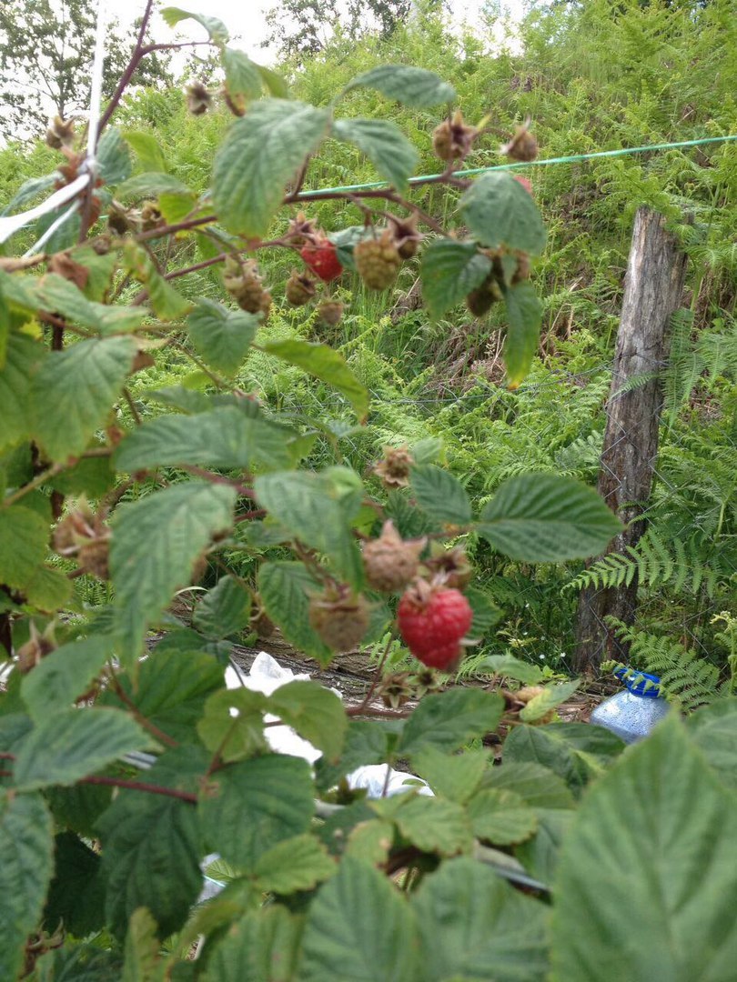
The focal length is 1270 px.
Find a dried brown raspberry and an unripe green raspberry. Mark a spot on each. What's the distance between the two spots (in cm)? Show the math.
Dried brown raspberry: at (85, 539), depth ≈ 32.5 cm
Unripe green raspberry: at (378, 261), depth ≈ 35.2 cm
Offset across the image ≈ 10.7 cm
Depth offset = 35.2 - 32.5 = 2.7 cm
Distance = √(offset across the image² + depth offset²) = √(10.7² + 2.7²) = 11.0 cm
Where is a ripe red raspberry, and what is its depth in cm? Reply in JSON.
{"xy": [433, 623], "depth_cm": 32.5}
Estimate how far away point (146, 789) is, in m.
0.32
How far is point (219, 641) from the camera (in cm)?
37.2
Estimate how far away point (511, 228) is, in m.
0.33
